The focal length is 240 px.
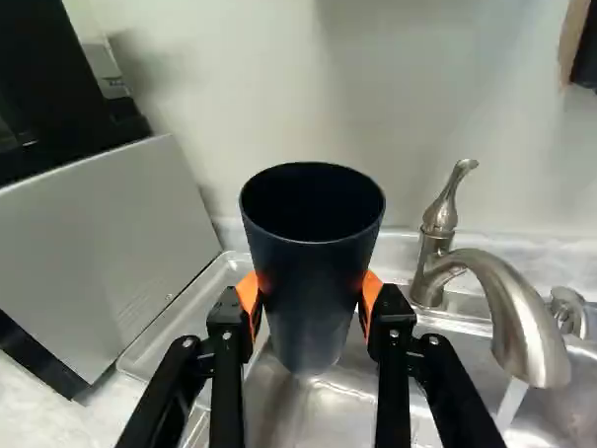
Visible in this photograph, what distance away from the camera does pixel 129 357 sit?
1.323 feet

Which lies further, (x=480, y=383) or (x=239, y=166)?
(x=239, y=166)

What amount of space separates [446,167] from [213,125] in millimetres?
461

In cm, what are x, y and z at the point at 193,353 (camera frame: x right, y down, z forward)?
(-5.2, 6.4, 11.6)

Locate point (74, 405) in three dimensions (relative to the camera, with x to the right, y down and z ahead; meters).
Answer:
(-0.354, 0.287, 0.361)

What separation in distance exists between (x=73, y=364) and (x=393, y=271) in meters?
0.565

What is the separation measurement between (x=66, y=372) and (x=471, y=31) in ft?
2.396

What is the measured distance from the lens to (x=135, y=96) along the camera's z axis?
1.777ft

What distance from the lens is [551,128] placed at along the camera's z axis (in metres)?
0.326

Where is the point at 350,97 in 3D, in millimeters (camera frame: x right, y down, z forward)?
(87, -211, 398)

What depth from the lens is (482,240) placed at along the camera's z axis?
421mm

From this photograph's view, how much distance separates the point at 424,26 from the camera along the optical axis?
324mm

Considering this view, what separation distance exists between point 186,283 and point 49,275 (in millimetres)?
236

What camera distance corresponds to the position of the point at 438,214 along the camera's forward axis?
0.334 meters

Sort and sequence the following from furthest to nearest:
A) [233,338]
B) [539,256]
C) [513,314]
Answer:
[539,256] > [513,314] > [233,338]

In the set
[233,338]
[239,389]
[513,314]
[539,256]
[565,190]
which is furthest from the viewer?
[539,256]

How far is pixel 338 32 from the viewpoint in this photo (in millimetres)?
362

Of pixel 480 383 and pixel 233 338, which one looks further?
pixel 480 383

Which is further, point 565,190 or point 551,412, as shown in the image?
point 565,190

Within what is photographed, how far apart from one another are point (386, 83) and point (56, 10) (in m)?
0.477

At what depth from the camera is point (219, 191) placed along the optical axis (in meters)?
0.600

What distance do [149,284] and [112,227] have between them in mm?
124

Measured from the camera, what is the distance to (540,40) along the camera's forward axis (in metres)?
0.288
